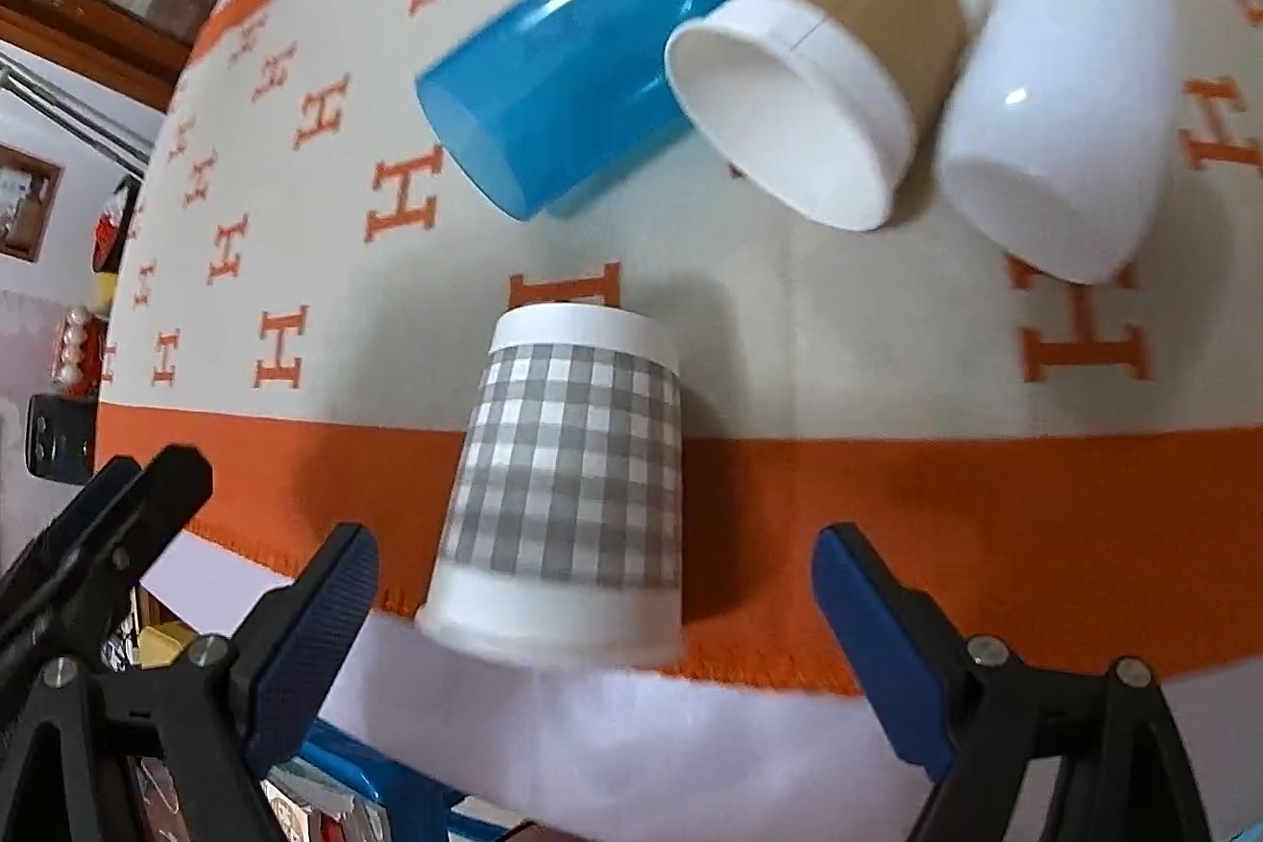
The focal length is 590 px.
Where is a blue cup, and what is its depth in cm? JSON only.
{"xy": [570, 73], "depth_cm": 16.1}
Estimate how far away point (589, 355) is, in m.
0.14
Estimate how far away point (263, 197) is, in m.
0.32
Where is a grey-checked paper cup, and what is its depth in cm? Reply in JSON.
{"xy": [570, 486], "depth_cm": 12.8}
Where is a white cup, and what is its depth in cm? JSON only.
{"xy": [1065, 107], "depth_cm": 9.4}
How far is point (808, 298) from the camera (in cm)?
16.7
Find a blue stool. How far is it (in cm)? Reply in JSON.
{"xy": [393, 789], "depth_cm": 53.7}
